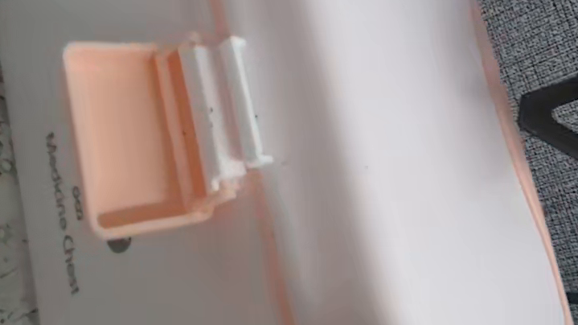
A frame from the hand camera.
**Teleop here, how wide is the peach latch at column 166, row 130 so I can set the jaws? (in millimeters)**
41 mm

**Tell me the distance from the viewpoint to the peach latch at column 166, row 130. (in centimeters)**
13.2 cm

